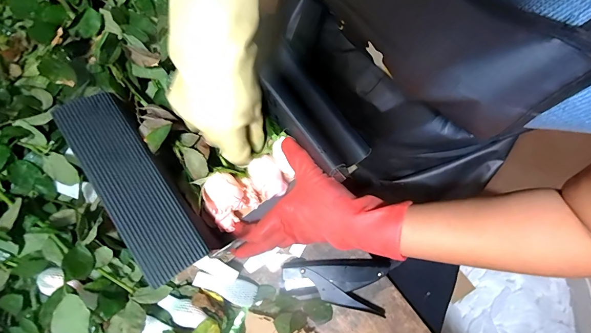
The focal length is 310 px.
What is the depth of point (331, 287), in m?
0.43
